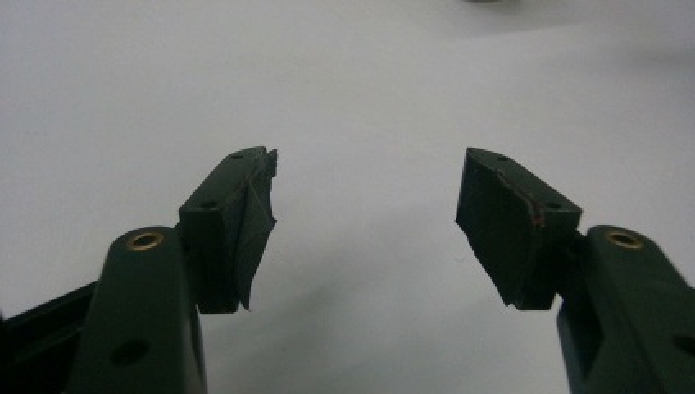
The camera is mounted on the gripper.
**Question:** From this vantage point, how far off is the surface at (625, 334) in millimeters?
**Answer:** roughly 54 mm

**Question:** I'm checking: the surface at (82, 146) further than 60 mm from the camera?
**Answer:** yes

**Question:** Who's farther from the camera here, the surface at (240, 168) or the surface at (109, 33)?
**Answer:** the surface at (109, 33)

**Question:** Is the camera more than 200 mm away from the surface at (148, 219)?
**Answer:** no

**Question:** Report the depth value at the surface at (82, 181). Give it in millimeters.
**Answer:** roughly 139 mm

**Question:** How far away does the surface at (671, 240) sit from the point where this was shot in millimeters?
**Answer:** roughly 177 mm

